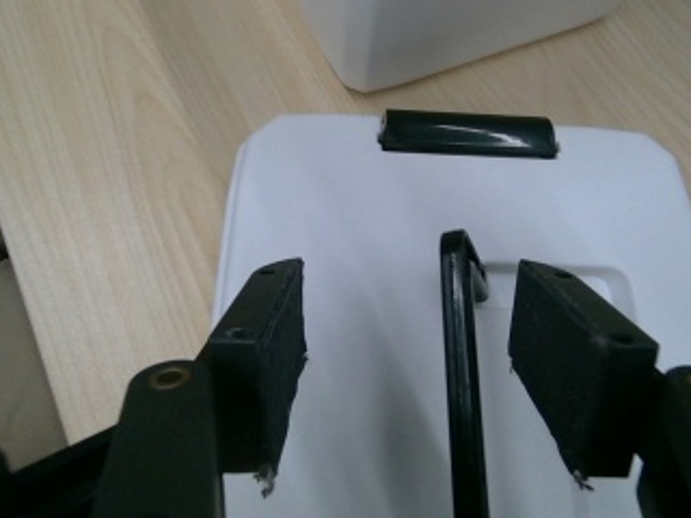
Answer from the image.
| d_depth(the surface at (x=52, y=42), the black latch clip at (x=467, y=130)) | 41 mm. |
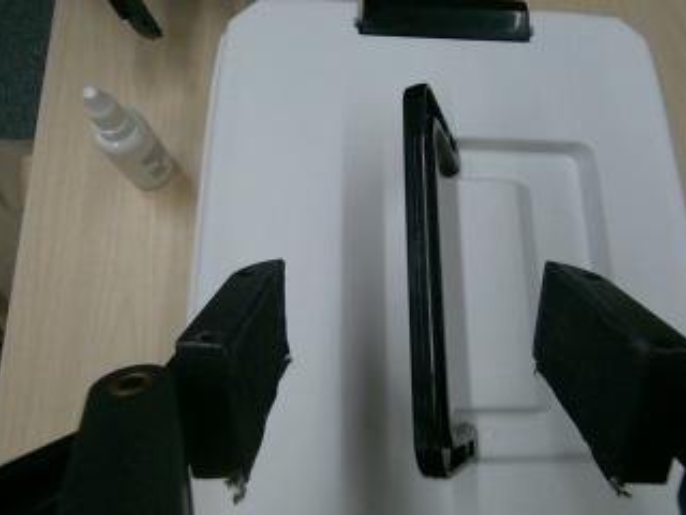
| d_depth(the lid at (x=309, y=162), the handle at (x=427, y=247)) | 44 mm. |
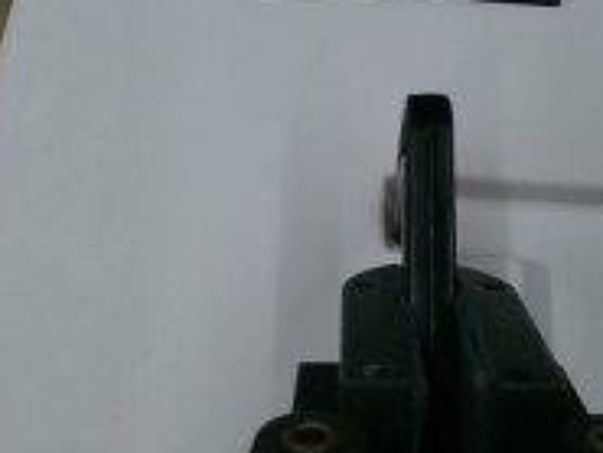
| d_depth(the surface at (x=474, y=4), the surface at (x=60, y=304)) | 38 mm. |
